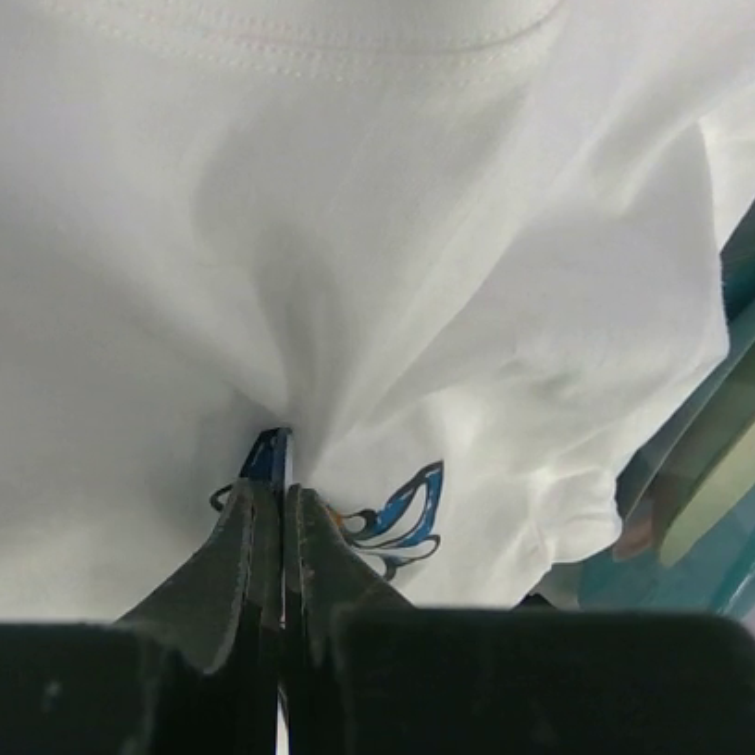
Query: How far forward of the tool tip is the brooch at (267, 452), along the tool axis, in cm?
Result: 1.6 cm.
